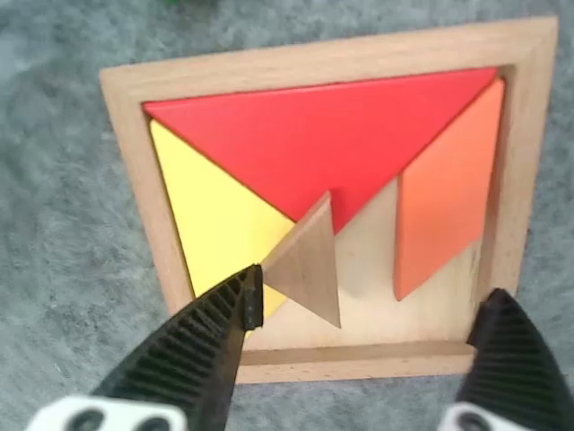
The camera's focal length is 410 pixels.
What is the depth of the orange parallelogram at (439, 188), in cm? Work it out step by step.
True span ~ 2.8 cm
Edge pixels: (398, 183), (488, 196)
Span in pixels = sqrt((488 - 398)**2 + (196 - 183)**2) = 91 px
Depth = focal length * true span / span in pixels = 410 * 2.8 / 91 = 12.6 cm
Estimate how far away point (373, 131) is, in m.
0.121
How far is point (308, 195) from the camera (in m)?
0.132
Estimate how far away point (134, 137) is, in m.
0.126
